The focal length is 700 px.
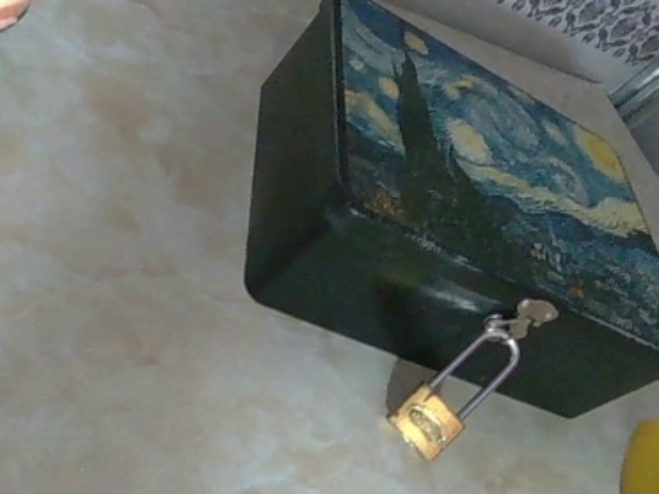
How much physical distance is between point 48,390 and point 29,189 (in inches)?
3.72

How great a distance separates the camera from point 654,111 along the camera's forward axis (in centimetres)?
87.0

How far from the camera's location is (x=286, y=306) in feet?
1.152

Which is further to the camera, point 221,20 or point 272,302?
point 221,20

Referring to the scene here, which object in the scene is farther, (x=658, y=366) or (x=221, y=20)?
(x=221, y=20)

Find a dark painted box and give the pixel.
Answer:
[478,191]

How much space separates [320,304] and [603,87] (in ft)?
2.076

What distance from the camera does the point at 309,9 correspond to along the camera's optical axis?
538 millimetres

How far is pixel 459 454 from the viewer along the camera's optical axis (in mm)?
378

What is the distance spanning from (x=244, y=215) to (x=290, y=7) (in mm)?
221

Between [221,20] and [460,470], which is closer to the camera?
[460,470]

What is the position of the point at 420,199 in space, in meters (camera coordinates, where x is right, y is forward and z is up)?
(0.041, 0.326, 0.022)

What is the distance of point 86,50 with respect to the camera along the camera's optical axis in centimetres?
37.1

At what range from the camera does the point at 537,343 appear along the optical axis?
0.373 m

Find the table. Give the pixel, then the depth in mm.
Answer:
[70, 299], 290 mm

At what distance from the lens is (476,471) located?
1.243ft

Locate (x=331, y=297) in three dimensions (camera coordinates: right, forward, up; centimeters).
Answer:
(0.0, 34.4, -2.4)

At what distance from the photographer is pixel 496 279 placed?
1.084 feet

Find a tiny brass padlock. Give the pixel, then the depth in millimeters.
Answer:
(428,423), 351 millimeters

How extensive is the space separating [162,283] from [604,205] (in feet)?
0.902
